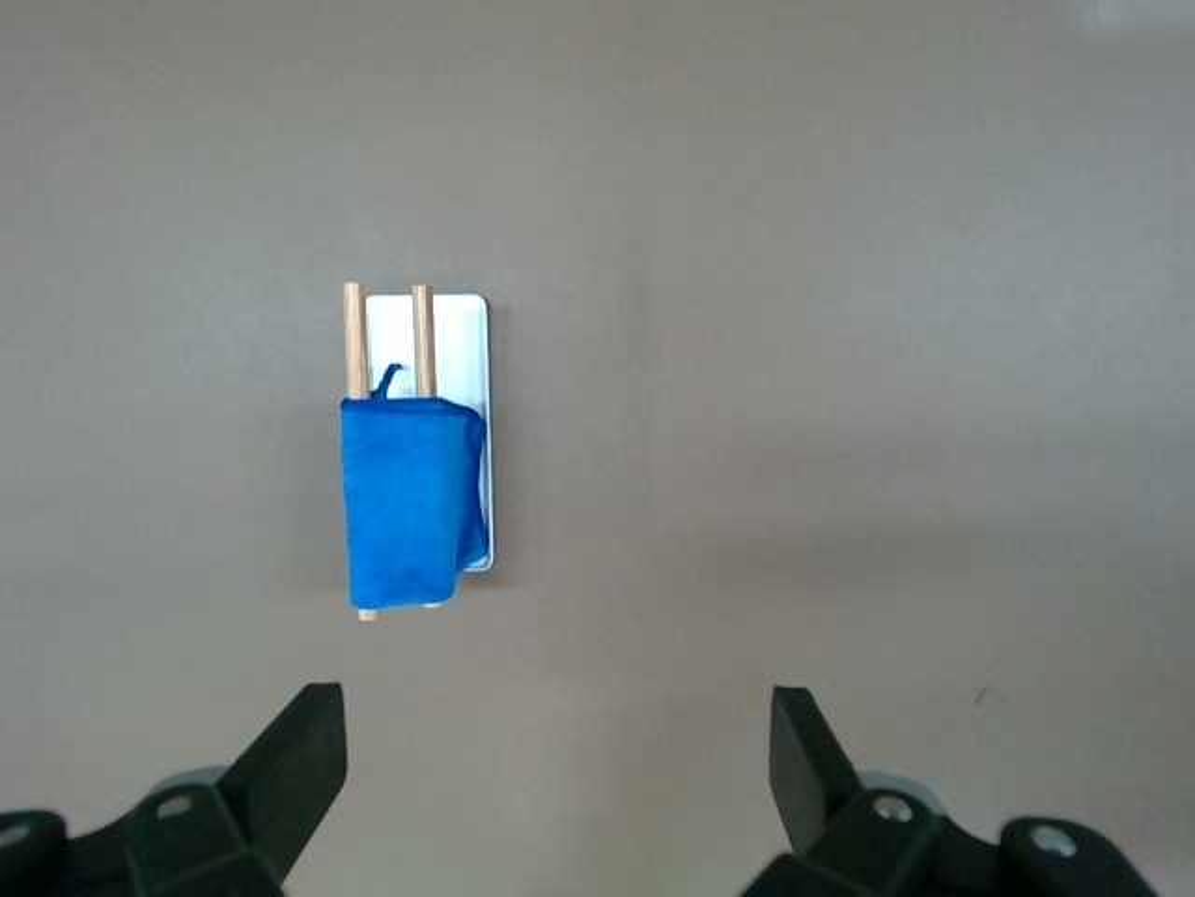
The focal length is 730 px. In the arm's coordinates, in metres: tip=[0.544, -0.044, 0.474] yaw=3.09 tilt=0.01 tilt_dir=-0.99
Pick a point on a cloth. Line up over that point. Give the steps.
Cloth: pixel (407, 449)
Where the gripper would land: (597, 485)
Error right in the picture: about -0.133 m
Error up in the picture: about 0.043 m
Picture right, in the arm's axes = (cos(yaw), sin(yaw)) = (cos(3.09), sin(3.09)) = (-0.999, 0.052)
Picture up, in the arm's axes = (-sin(yaw), cos(yaw)) = (-0.052, -0.999)
Move = error right * picture right + error up * picture up = -0.133 * (-0.999, 0.052) + 0.043 * (-0.052, -0.999) = (0.131, -0.050) m
Goal = tip + move = (0.544, -0.044) + (0.131, -0.050) = (0.675, -0.094) m
Length of the move = sqrt(0.131^2 + (-0.050)^2) = 0.140 m
Already lined up (within 0.02 m)? 0.140 >= 0.02, so no
